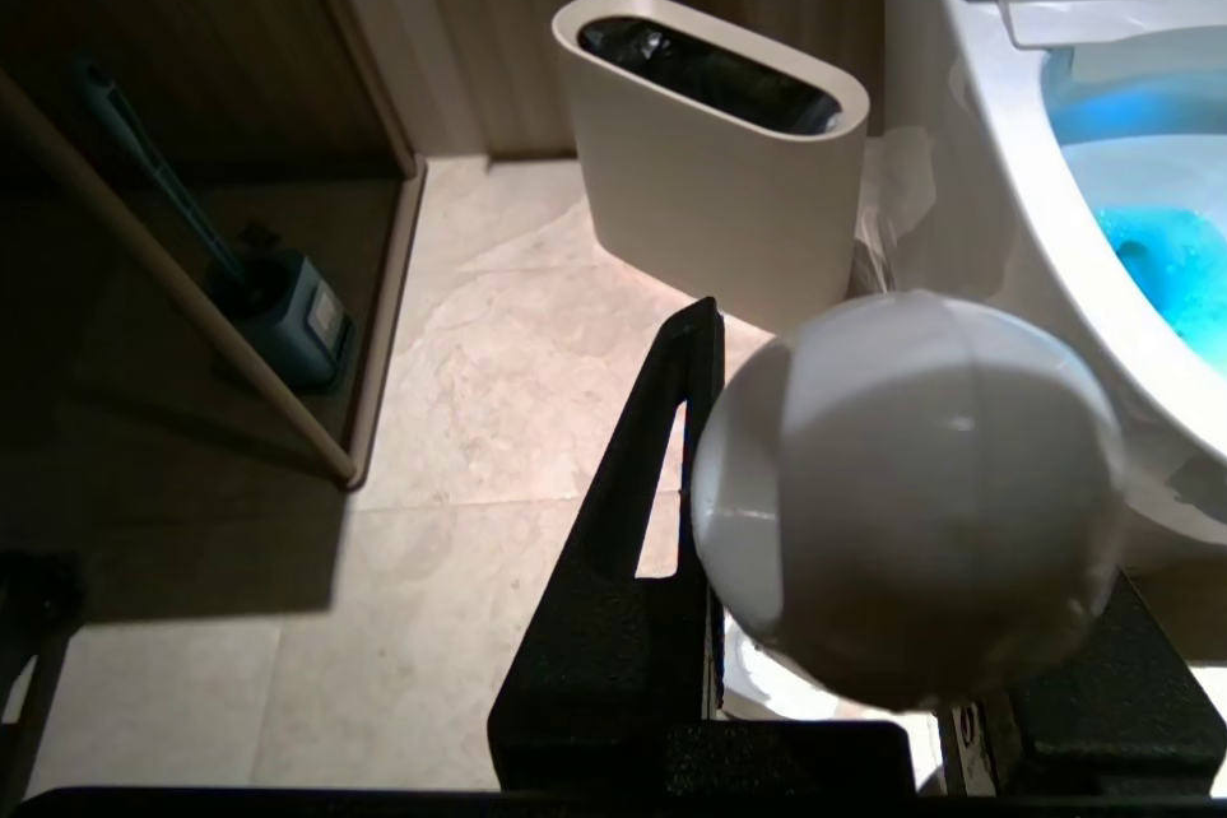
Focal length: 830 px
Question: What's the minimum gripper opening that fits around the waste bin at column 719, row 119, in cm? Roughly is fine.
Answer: approximately 30cm

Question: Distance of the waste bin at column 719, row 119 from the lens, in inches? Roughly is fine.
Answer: approximately 28in

